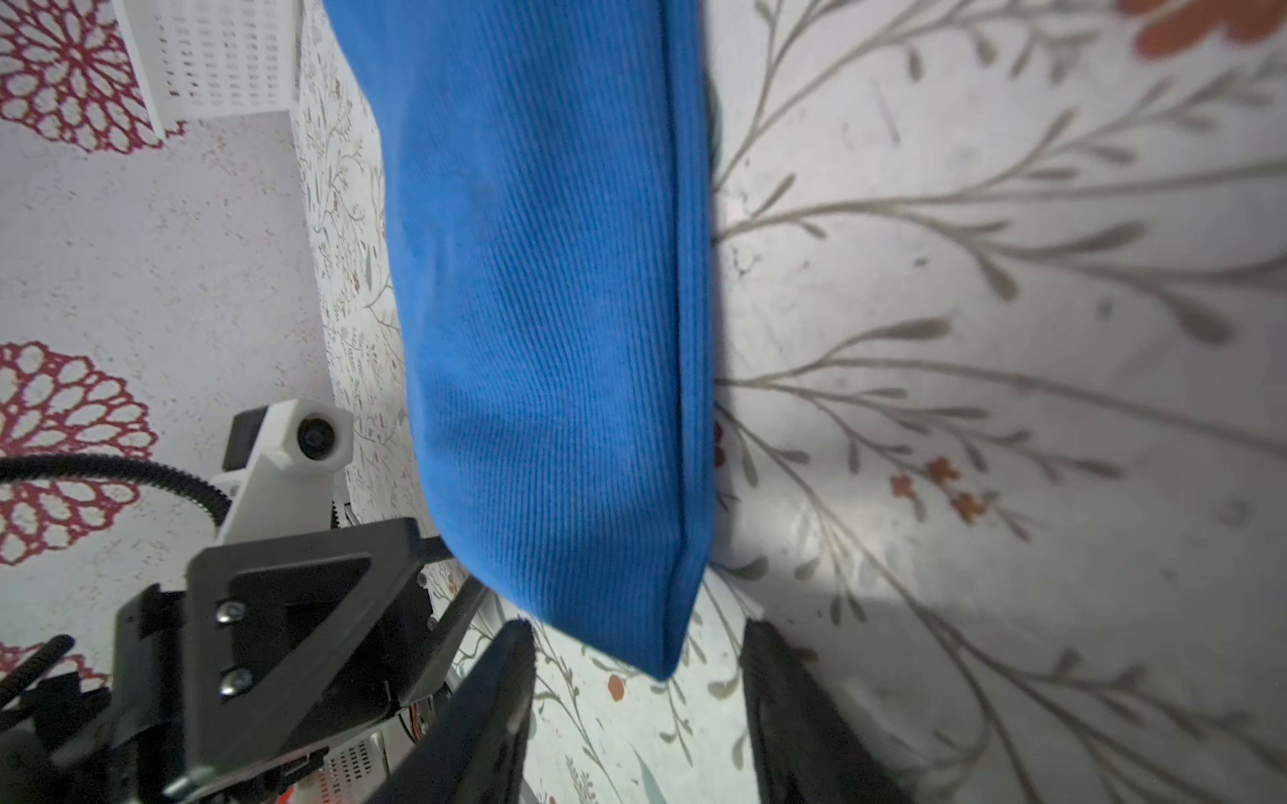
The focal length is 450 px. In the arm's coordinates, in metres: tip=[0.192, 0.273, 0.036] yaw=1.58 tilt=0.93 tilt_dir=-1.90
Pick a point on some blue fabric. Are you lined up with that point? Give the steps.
Blue fabric: pixel (538, 104)
Going straight down, the gripper lands at: (652, 636)
Offset right in the image ≈ -0.023 m
Offset up in the image ≈ 0.102 m
Image right, in the arm's axes = (cos(yaw), sin(yaw)) = (cos(1.58), sin(1.58)) = (-0.009, 1.000)
Image up, in the arm's axes = (-sin(yaw), cos(yaw)) = (-1.000, -0.009)
Move = offset right × image right + offset up × image up = -0.023 × (-0.009, 1.000) + 0.102 × (-1.000, -0.009) = (-0.102, -0.024) m
Target = tip + move = (0.192, 0.273) + (-0.102, -0.024) = (0.090, 0.249) m
Length of the move = √((-0.102)² + (-0.024)²) = 0.105 m
Lined up (within 0.02 m)? 0.105 ≥ 0.02, so no
